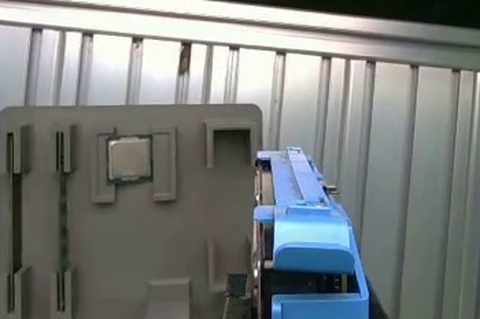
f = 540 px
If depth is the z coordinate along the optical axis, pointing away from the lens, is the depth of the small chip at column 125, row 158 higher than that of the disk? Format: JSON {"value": "yes"}
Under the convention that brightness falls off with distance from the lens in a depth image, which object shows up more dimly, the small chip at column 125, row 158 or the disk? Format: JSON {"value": "the small chip"}
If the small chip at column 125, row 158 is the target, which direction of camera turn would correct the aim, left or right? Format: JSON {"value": "left"}
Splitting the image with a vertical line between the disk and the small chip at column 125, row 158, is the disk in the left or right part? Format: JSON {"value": "right"}
